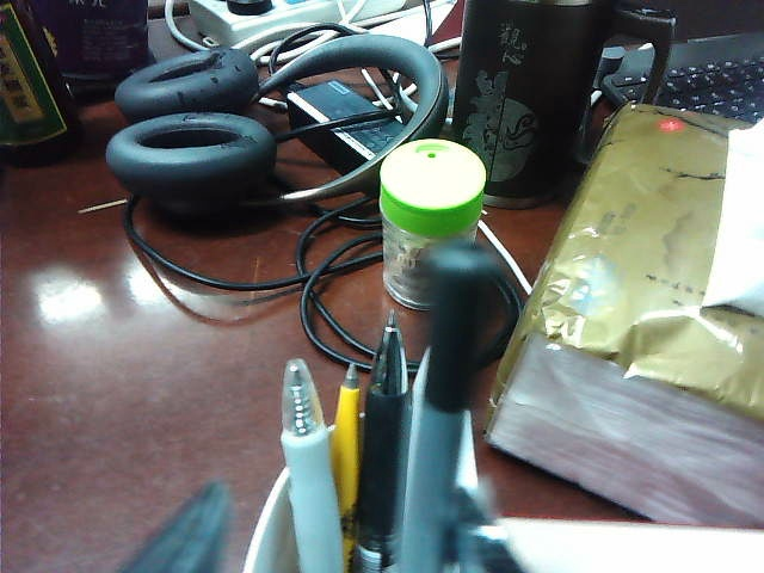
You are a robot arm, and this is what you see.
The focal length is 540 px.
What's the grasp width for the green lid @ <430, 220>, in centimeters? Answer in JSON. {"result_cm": 4.7}
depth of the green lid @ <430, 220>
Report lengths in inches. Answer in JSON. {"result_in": 9.8}
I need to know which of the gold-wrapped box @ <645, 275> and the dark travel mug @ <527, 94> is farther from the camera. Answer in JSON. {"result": "dark travel mug"}
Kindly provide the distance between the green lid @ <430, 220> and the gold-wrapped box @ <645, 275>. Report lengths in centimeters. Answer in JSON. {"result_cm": 9.4}
